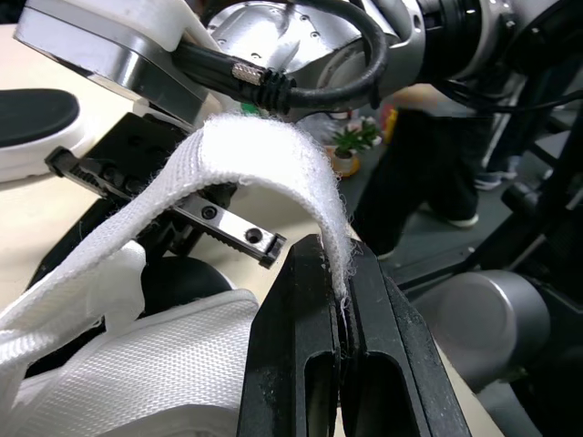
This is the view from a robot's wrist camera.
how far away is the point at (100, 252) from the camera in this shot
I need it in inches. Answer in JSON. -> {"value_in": 2.7}
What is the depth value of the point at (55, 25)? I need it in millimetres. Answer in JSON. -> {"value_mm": 91}
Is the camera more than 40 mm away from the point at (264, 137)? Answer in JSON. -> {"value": true}
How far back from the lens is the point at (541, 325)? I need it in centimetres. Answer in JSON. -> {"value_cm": 28.5}
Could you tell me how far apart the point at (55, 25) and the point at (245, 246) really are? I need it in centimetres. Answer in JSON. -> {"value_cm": 8.5}
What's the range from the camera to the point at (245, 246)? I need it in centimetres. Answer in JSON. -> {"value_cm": 13.3}
